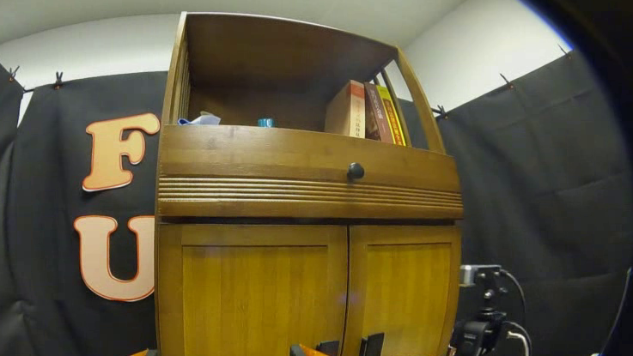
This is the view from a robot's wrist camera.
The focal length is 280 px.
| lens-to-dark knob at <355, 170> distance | 16.5 inches. |
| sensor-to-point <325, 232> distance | 15.9 inches. |
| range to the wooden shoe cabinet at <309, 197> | 15.4 inches. |
